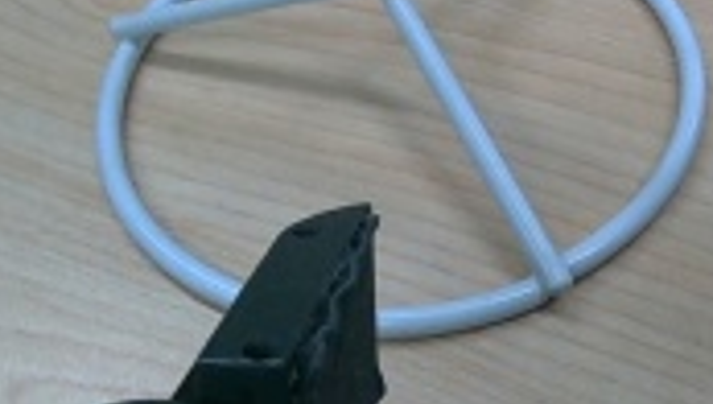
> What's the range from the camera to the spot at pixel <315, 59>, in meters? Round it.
0.22 meters
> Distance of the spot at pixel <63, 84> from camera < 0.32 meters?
yes
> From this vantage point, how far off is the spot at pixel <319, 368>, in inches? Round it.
3 inches
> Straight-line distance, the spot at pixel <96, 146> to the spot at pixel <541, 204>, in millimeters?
97 millimeters
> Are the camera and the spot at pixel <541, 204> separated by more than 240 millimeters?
no
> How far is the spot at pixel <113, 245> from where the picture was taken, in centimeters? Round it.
19 centimeters
